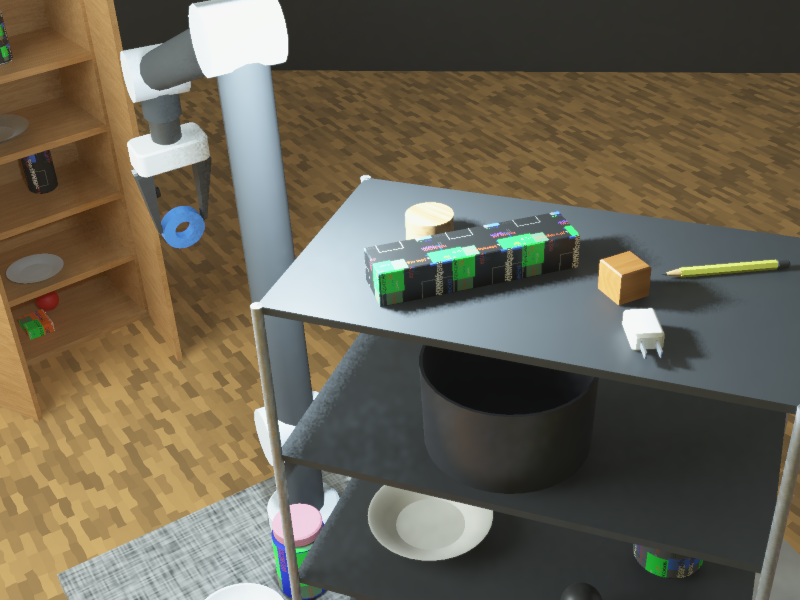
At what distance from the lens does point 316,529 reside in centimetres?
129.1

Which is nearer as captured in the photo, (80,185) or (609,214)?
(609,214)

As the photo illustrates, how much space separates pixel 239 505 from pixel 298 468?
171 millimetres

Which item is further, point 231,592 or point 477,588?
point 231,592

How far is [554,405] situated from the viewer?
1074mm

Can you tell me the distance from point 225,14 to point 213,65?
2.04 inches

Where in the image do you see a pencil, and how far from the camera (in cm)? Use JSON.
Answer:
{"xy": [730, 268], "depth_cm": 94.5}

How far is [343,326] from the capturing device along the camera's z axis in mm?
914

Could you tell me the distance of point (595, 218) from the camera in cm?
104.4

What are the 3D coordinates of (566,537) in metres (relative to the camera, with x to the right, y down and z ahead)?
(0.184, 0.263, 1.164)

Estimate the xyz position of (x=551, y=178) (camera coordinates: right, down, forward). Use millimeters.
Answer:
(521, -418, 3610)

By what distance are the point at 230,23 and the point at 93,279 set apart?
222.6 centimetres

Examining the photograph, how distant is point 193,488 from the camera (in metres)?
2.408

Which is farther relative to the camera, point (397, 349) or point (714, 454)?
point (397, 349)

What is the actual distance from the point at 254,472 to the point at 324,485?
101.8 cm

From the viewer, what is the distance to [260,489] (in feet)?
4.964

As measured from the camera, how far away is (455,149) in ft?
12.563

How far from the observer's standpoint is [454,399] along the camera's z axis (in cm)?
108.8
